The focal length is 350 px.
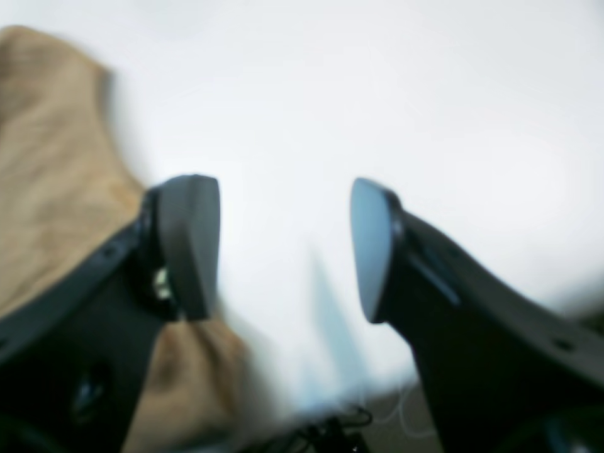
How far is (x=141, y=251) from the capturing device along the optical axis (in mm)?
78

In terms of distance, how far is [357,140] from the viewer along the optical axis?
7.35 inches

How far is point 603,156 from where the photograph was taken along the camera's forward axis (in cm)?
15.4

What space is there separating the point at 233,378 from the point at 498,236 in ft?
0.503

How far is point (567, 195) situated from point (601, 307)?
0.048 metres

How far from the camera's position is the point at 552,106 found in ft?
0.531

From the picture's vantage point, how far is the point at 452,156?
0.172 meters

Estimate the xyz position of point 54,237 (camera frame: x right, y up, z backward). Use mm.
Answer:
(-189, -8, -252)

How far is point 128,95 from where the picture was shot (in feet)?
0.799

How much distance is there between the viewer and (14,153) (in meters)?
0.273

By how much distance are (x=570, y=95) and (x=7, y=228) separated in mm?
378

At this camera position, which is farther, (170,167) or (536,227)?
(170,167)

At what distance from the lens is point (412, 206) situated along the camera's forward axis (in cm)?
17.4

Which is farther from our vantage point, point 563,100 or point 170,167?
point 170,167

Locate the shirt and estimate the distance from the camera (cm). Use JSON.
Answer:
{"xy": [6, 189], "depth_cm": 27.0}

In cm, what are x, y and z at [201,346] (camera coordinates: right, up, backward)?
(-5.8, -6.9, -19.6)

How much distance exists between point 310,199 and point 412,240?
114mm

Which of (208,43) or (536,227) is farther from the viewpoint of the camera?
(208,43)
